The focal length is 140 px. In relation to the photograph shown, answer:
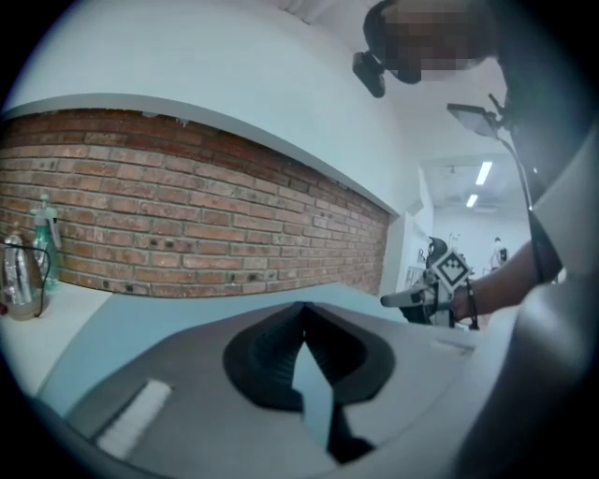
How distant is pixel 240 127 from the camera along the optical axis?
41.5cm

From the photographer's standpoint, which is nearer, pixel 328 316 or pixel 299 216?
pixel 328 316

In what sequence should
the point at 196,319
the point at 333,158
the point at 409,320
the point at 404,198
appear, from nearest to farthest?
the point at 409,320 → the point at 196,319 → the point at 333,158 → the point at 404,198

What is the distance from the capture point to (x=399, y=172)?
1.328m

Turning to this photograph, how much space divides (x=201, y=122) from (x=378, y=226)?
1532 millimetres

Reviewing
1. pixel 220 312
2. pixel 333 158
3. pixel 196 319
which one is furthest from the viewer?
pixel 333 158

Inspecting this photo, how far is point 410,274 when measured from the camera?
2275 mm

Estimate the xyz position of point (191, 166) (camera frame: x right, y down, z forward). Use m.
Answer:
(-0.398, -0.252, 0.413)

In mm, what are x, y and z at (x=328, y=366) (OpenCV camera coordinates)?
(19, 90, 77)

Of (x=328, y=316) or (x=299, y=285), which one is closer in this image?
(x=328, y=316)

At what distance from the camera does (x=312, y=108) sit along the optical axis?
54.5cm

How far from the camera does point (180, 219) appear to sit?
16.23 inches

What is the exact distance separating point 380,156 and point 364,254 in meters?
0.845

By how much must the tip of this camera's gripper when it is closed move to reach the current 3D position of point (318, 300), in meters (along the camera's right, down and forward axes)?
(0.081, 0.266, 0.550)

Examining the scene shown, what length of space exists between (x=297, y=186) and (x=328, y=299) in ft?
1.968

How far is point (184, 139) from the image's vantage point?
1.240 ft

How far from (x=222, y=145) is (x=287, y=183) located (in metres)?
0.337

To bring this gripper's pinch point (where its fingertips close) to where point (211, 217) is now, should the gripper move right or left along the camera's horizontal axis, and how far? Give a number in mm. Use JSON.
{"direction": "left", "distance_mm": 343}

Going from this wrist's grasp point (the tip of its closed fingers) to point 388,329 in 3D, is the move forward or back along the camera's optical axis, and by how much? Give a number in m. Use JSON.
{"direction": "back", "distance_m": 0.049}

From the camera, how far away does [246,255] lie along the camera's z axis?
57.7 cm

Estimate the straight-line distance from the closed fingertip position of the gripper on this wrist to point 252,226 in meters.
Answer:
0.525

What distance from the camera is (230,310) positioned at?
45.9 cm

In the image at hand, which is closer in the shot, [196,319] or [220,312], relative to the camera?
[196,319]

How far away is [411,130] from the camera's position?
132.6 centimetres

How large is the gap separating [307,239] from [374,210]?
34.19 inches

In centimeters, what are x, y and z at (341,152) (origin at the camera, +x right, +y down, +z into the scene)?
(21.8, -44.7, 68.6)

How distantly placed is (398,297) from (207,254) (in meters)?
0.606
